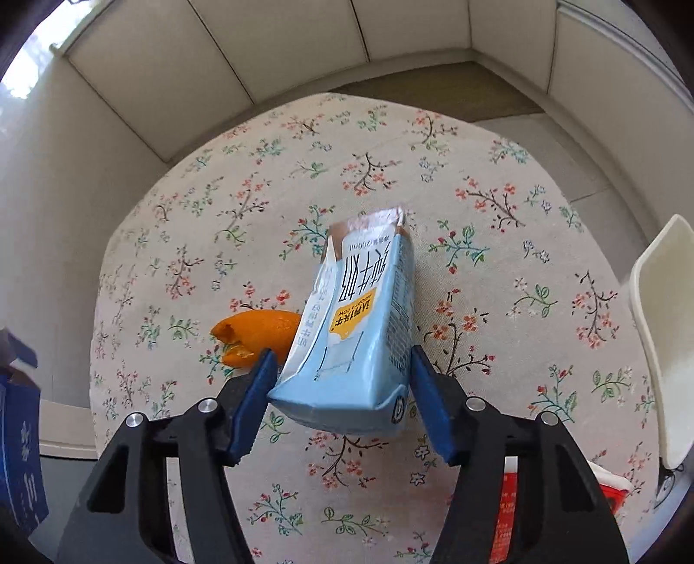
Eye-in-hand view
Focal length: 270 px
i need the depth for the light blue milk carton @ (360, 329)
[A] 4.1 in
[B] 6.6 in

A

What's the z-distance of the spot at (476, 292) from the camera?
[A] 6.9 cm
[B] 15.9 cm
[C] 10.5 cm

B

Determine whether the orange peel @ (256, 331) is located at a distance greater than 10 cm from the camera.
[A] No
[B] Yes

B

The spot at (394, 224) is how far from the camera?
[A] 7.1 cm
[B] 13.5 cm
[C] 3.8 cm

B

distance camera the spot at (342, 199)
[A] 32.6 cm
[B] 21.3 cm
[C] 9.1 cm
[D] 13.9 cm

B

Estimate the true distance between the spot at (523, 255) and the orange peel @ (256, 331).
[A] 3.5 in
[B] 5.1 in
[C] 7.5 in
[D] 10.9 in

C

